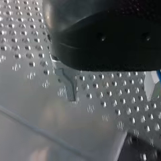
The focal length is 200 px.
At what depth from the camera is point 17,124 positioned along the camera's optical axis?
204mm

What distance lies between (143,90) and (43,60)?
14.1 cm

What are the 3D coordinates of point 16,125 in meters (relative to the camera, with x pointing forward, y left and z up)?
(0.203, 0.062, -0.044)

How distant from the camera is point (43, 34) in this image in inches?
11.56

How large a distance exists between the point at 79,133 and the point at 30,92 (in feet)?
0.23

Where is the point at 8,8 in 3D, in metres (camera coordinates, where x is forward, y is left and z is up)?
(0.308, 0.103, 0.103)

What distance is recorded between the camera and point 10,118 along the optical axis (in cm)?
20.6

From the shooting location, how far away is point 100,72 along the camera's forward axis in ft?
0.91

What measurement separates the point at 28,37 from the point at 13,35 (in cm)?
1.8

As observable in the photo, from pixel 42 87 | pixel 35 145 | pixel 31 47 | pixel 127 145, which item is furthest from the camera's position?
pixel 31 47

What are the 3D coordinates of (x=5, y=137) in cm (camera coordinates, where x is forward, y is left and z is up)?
(19.4, 6.9, -5.3)

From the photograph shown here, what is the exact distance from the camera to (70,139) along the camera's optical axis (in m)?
0.21

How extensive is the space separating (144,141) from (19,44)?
0.19m

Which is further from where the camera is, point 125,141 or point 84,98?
point 84,98

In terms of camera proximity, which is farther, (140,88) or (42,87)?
(140,88)

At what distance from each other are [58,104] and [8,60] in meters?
0.08

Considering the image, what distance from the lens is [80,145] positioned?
205 millimetres

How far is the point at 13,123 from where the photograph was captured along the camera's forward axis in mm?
204

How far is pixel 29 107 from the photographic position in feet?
0.72

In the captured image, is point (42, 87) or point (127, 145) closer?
point (127, 145)

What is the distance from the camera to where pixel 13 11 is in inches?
12.15

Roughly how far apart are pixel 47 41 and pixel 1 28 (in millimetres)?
61

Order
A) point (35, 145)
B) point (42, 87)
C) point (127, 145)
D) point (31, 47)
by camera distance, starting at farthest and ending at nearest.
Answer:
point (31, 47)
point (42, 87)
point (127, 145)
point (35, 145)
